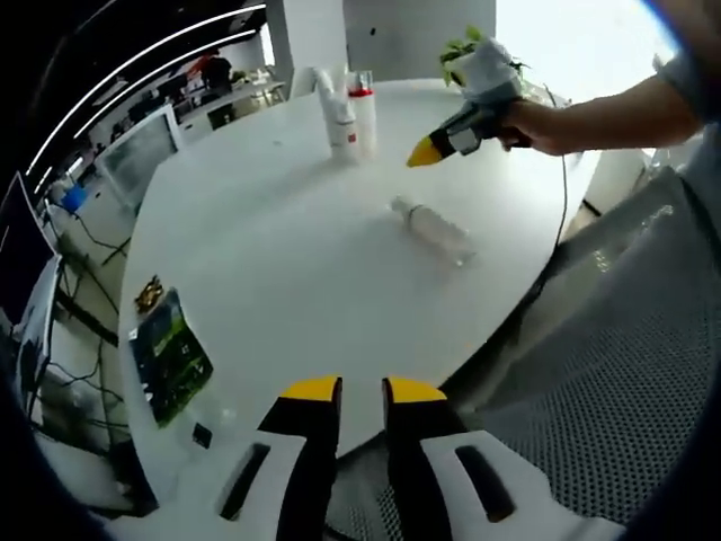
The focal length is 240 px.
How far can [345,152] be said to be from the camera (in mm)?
372

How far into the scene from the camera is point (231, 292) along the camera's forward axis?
24.6 centimetres

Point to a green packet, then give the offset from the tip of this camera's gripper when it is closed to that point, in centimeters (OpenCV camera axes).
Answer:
(169,355), offset (-22.3, 4.8, 6.9)

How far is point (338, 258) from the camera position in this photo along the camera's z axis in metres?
0.265

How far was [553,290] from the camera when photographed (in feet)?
0.715

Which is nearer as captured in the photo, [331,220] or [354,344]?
[354,344]

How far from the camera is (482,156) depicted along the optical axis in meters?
0.408

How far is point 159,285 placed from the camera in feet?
0.848

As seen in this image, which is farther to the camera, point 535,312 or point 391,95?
point 391,95

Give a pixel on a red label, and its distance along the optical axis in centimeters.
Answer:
(352, 138), 34.9 centimeters

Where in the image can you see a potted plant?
[462,51]

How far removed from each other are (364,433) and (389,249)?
189 millimetres

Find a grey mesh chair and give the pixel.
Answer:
(631, 372)

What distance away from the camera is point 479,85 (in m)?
0.173

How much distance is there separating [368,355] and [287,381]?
0.249 ft

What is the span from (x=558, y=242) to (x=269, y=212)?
16.79 inches

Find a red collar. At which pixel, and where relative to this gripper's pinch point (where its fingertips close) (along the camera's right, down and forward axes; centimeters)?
(361, 92), offset (-0.4, -34.4, 19.4)

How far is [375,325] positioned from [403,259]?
8.2 centimetres

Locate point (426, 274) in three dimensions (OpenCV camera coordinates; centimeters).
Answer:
(6.4, 0.5, 24.4)

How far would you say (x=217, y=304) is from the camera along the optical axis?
23.7cm

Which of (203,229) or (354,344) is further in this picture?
(203,229)

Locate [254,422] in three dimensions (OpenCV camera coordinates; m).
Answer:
(-0.097, 0.133, 0.162)

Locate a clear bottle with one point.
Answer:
[435,227]
